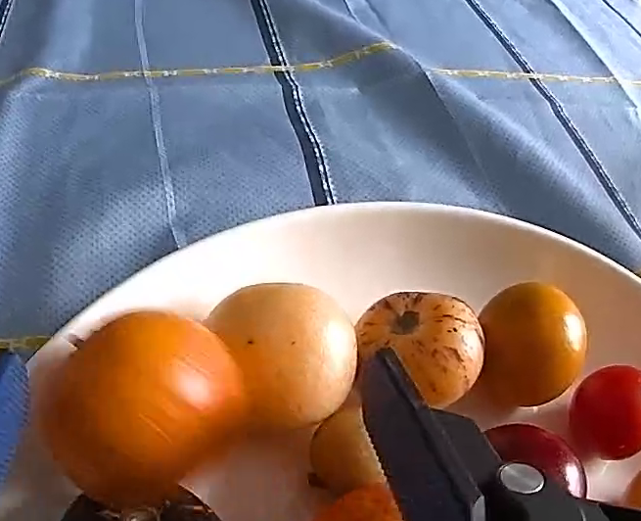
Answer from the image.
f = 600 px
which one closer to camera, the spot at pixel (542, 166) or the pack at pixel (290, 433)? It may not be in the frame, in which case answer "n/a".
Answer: n/a
Depth reading at the cherry tomato at pixel (616, 410)? Report lengths in mm. Just the number. It may not be in the frame, in which case answer "n/a".
Answer: 168
How far is the spot at pixel (597, 134) from me, looking through this camera? Report lengths in mm. Just the number.
Answer: 317
Where in the image can you see a blurred orange fruit? It may not be in the frame, in which case answer "n/a".
Answer: (141, 403)
Give the pixel coordinates of a white plate. It may not be in the frame, in which case answer "n/a".
Answer: (390, 222)
